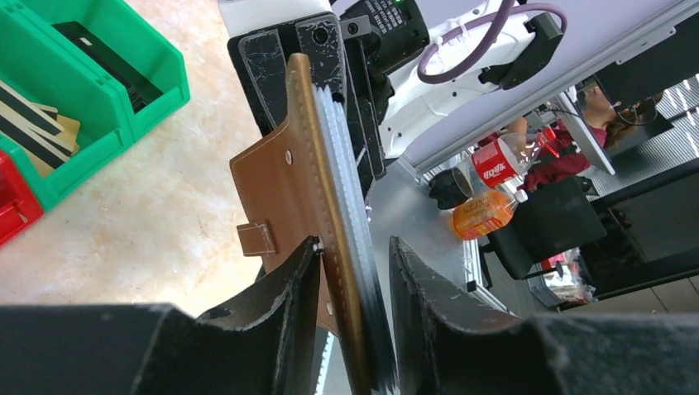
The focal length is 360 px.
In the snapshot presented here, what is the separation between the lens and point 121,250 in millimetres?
379

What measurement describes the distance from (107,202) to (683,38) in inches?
45.41

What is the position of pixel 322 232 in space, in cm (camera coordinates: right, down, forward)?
(-1.0, 1.3, 13.3)

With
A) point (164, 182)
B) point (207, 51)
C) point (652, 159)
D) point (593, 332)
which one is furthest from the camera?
point (652, 159)

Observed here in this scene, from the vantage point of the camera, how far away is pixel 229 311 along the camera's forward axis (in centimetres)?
7.3

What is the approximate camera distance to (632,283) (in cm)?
379.6

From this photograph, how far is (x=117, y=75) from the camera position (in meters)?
0.425

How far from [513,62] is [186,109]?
1.476 feet

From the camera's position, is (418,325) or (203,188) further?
(203,188)

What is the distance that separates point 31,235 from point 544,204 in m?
2.958

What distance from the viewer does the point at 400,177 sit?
921mm

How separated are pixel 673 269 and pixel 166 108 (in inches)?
191.49

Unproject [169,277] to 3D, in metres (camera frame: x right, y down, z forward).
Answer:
(-0.201, 0.090, 0.402)

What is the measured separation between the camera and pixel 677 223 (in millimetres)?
3833

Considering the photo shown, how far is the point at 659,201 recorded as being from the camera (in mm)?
4022

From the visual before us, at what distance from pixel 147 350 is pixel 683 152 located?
215.52 inches

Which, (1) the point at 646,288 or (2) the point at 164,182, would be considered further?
(1) the point at 646,288

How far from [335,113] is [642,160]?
5.348 metres

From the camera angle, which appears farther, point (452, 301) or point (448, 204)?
point (448, 204)

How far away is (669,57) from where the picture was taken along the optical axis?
81.0 centimetres

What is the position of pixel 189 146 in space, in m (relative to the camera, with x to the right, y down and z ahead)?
(-0.223, -0.071, 0.502)

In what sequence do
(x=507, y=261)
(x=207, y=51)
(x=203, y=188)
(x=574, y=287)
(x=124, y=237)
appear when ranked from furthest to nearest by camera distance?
(x=574, y=287), (x=507, y=261), (x=207, y=51), (x=203, y=188), (x=124, y=237)

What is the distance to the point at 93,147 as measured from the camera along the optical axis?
36.3cm
